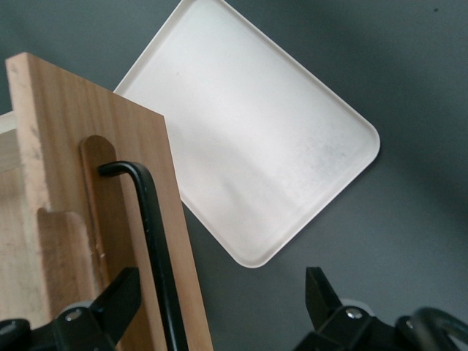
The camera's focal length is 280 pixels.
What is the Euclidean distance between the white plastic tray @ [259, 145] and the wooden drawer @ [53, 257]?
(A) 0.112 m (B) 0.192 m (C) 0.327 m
C
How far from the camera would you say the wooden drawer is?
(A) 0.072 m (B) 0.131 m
B
